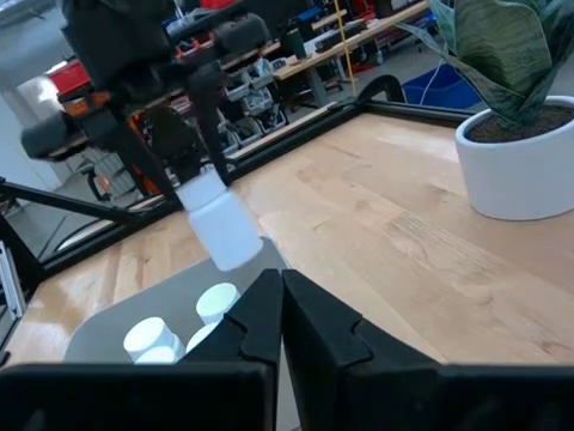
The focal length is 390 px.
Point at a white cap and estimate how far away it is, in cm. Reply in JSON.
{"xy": [220, 297], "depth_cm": 29.8}
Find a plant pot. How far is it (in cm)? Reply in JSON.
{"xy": [529, 175], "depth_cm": 30.7}
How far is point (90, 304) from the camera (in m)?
0.573
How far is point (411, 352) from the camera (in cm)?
6.1
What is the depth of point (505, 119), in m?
0.329
